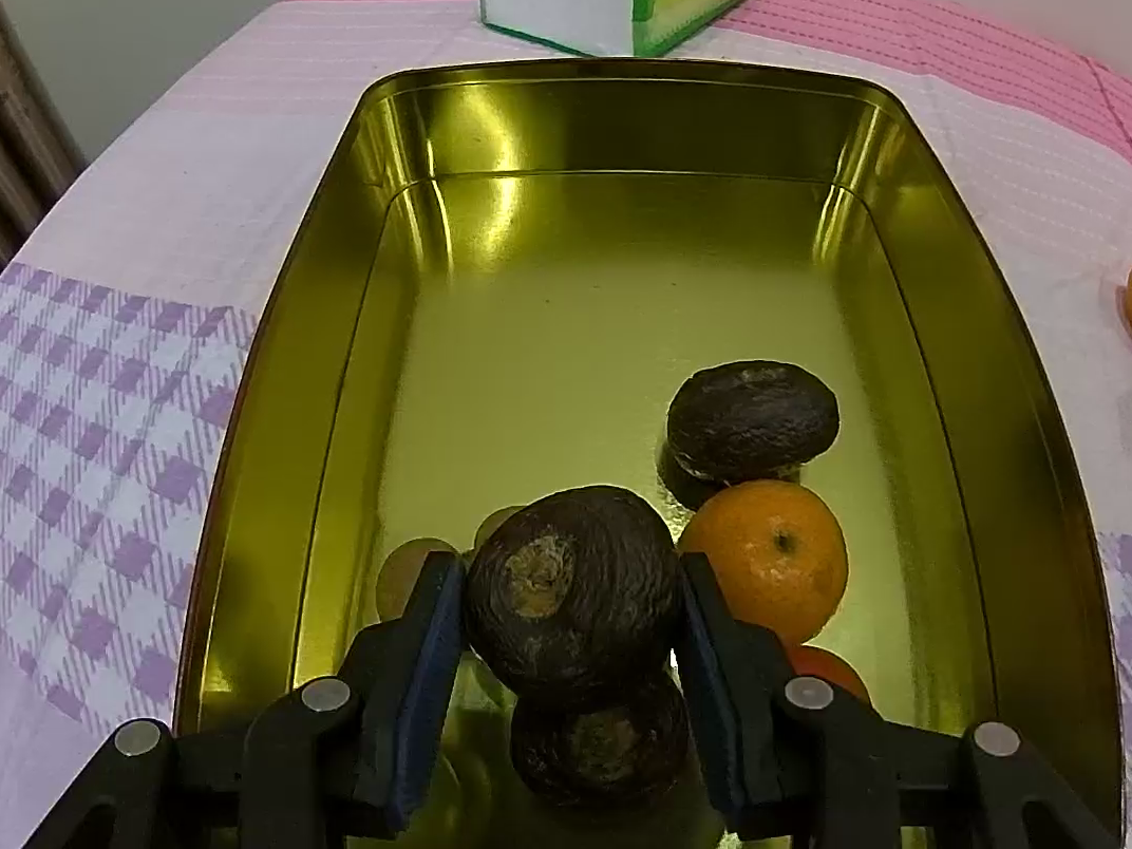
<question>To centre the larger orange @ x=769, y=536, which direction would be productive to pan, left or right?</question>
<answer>right</answer>
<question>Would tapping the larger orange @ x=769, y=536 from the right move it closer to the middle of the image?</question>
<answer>yes</answer>
